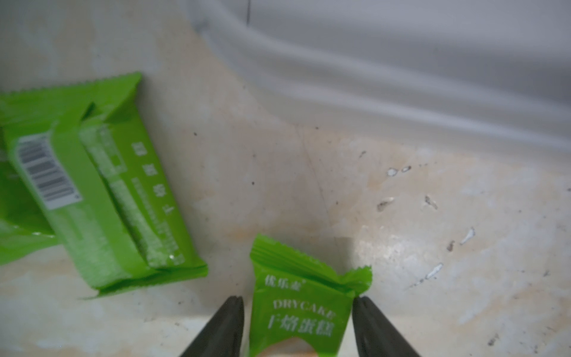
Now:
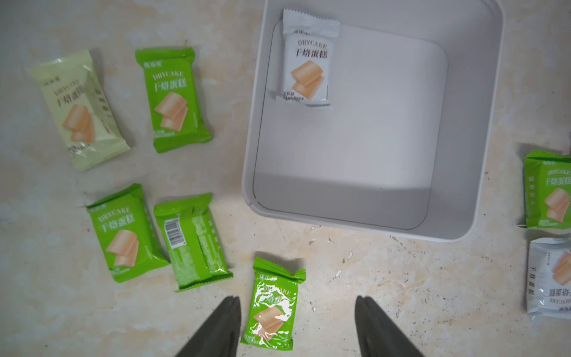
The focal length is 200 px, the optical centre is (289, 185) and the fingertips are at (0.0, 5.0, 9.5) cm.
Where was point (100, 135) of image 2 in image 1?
out of view
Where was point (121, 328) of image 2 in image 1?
[15, 345]
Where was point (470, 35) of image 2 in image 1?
out of view
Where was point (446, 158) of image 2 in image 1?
out of view
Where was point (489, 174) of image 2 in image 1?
out of view
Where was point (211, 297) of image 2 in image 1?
[170, 304]
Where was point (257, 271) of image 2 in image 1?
[261, 267]
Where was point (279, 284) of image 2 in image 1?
[310, 295]
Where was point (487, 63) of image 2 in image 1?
out of view
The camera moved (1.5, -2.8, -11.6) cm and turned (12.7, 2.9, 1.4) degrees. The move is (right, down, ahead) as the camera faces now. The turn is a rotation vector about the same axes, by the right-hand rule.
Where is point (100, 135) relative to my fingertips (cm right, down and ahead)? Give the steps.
Match in image 1: out of view, so can't triangulate
Depth ≈ 18.0 cm
Right of the camera ≈ -17.1 cm
Down from the camera ≈ -4.2 cm
From the fingertips = (right, down, depth) - fingertips = (-17.1, -4.2, 18.0) - (0.0, 5.0, 9.5) = (-17.1, -9.2, 8.5) cm
Between the fingers? no
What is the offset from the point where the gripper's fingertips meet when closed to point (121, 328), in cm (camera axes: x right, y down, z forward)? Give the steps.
Match in image 1: (15, 345)
Lens distortion: small, but non-square pixels can throw off triangulation
Depth ≈ 19.3 cm
Right of the camera ≈ -16.4 cm
Down from the camera ≈ 13.0 cm
From the fingertips = (right, down, depth) - fingertips = (-16.4, 13.0, 19.3) - (0.0, 5.0, 9.5) = (-16.4, 8.0, 9.8) cm
Between the fingers? no
